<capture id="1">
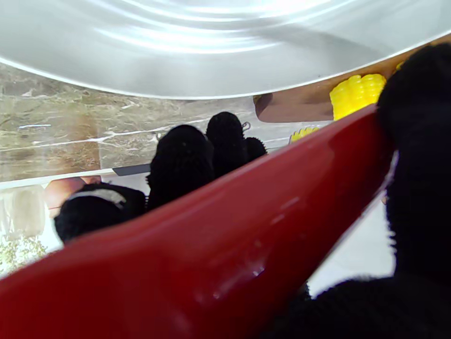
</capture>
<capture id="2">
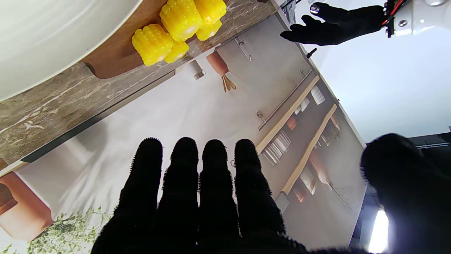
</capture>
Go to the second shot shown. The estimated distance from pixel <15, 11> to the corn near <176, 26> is 143 millimeters.
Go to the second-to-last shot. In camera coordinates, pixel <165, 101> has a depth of 230 millimeters.
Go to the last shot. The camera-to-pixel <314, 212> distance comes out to 962 millimeters.
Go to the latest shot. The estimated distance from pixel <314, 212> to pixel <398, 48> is 953 millimeters.
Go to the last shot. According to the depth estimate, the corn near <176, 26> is 230 millimeters from the camera.
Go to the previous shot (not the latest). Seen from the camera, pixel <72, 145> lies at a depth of 300 millimeters.
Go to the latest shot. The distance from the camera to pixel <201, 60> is 793 millimeters.
